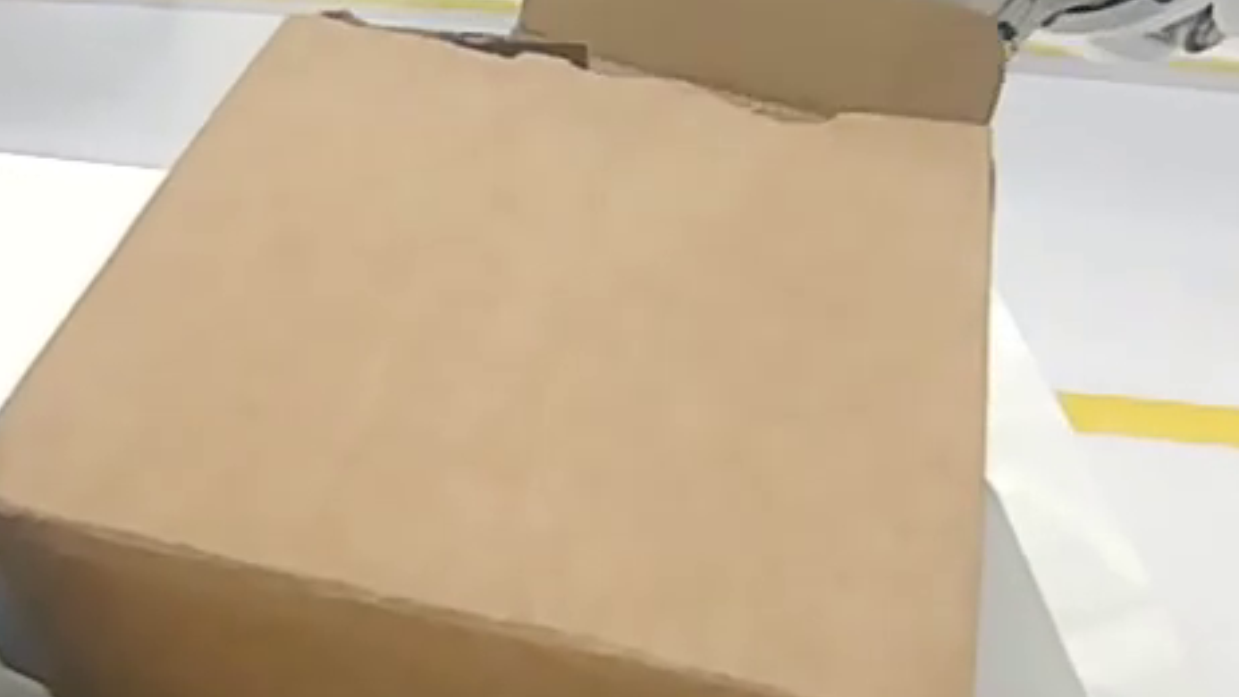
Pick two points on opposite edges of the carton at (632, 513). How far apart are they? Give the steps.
Actual size ~ 7.5 cm
Endpoints: (56, 331), (974, 622)
Size in the image = sqrt((974 - 56)**2 + (622 - 331)**2) = 963 px
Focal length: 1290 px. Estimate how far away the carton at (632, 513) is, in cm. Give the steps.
Distance = focal length * actual size / size in the image = 1290 * 7.5 / 963 = 10.0 cm
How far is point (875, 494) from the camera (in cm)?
9.9
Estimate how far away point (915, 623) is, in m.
0.091
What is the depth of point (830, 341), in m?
0.109
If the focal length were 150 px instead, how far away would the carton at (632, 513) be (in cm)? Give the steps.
Distance = focal length * actual size / size in the image = 150 * 7.5 / 963 = 1.2 cm
